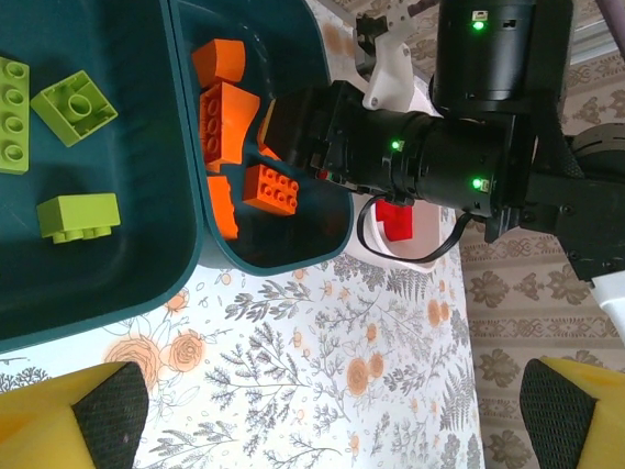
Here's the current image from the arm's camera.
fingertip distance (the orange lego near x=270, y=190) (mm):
289
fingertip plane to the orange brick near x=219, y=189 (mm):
225
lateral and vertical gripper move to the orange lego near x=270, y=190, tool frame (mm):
left by 49 and down by 64
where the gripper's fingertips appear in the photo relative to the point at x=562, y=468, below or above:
above
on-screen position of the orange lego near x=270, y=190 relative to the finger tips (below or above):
above
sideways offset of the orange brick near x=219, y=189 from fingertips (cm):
left by 8
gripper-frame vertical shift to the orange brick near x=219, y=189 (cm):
down by 4
